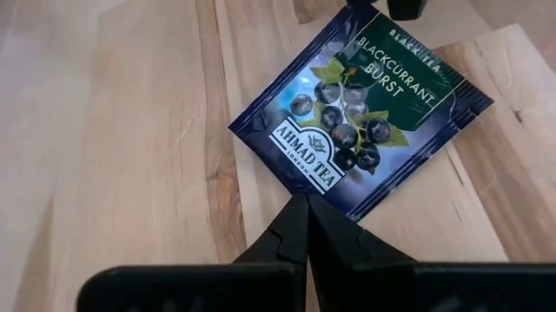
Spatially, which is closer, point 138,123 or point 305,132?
point 305,132

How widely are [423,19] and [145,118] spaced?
13.8cm

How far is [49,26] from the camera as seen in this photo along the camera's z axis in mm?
189

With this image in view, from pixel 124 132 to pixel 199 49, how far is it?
0.187 ft

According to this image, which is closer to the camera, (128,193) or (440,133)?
(440,133)

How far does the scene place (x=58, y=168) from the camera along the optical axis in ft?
0.469

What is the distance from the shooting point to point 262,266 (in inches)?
1.38

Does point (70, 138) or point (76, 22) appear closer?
point (70, 138)

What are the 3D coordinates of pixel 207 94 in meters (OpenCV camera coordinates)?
(-0.036, -0.030, 0.136)

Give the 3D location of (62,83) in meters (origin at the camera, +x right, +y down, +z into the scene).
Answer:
(-0.130, -0.043, 0.165)

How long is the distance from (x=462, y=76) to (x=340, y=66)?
1.83 inches

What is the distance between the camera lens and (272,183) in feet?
0.363

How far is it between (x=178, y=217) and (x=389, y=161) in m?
0.087

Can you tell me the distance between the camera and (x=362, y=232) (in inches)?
2.85

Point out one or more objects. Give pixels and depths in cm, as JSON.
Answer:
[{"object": "dark blue tea packet", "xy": [360, 120], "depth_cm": 11.1}]

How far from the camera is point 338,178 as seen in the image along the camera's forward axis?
4.24 inches

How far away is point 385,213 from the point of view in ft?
0.331

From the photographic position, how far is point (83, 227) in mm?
127
